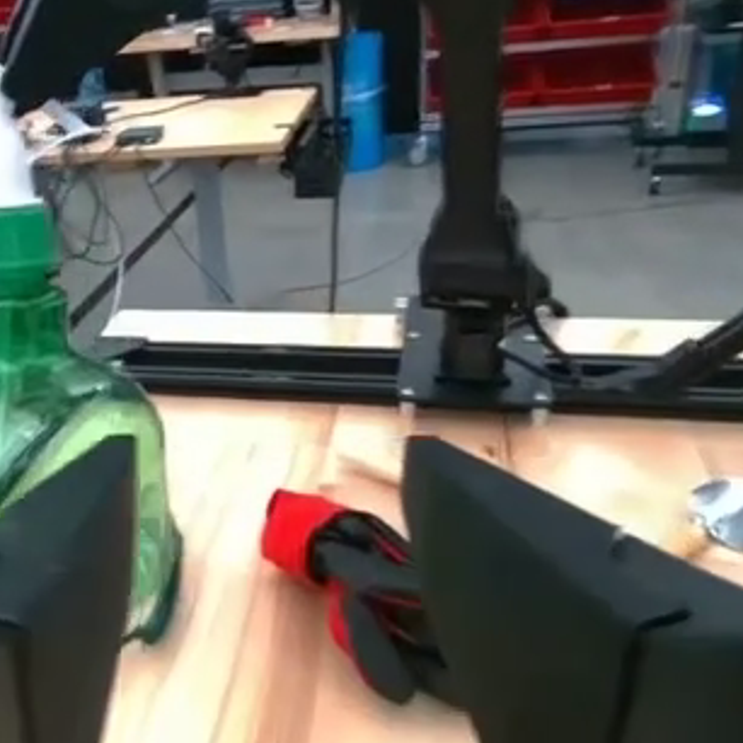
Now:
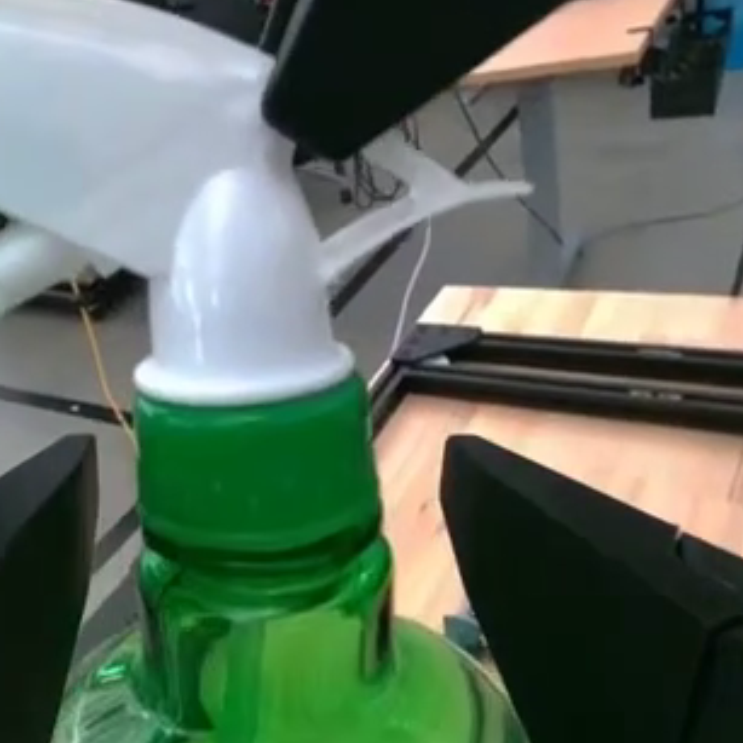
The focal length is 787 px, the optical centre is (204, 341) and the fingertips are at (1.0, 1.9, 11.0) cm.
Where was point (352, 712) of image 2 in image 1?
[40, 340]
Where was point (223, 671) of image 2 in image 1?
out of view
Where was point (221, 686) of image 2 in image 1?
out of view
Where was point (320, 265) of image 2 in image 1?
[26, 159]
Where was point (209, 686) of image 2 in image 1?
out of view
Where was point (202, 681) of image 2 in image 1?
out of view
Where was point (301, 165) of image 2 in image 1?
[18, 117]
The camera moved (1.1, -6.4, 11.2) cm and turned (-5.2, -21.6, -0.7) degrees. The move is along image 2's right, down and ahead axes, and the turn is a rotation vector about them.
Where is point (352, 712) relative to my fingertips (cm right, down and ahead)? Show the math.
In image 1: (40, 340)
Lens distortion: small
Corrected for the turn = (40, 340) rotated by (5.2, 21.6, 0.7) degrees = (341, 268)
Parallax in y = 268 - 712 = -444 px
Pixels from centre = 268 - 341 = -73 px
Depth = (focal length * move down - pixels from centre * move ahead) / parallax = (787 * (-6.4) - (-73) * 11.2) / (-444) = (-5036.8 - (-817.6)) / (-444) = -4219.2 / (-444) = 9.5 cm
Right of the camera = (x - centre x) * depth / focal length = (352 - 204) * 9.5 / 787 = 1.8 cm
Down from the camera = (y - centre y) * depth / focal length = (712 - 341) * 9.5 / 787 = 4.5 cm
Offset = (right, down, depth) - fingertips = (1.8, 4.5, 9.5) - (1.0, 1.9, 11.0) = (0.8, 2.6, -1.5) cm
Between the fingers? no
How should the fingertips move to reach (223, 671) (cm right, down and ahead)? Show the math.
In image 1: out of view, so can't triangulate
Estimated depth: about 9.0 cm
Right of the camera = (x - centre x) * depth / focal length = (223 - 204) * 9.0 / 787 = 0.2 cm
Down from the camera = (y - centre y) * depth / focal length = (671 - 341) * 9.0 / 787 = 3.8 cm
Offset = (right, down, depth) - fingertips = (0.2, 3.8, 9.0) - (1.0, 1.9, 11.0) = (-0.8, 1.9, -2.0) cm
Between the fingers? maybe
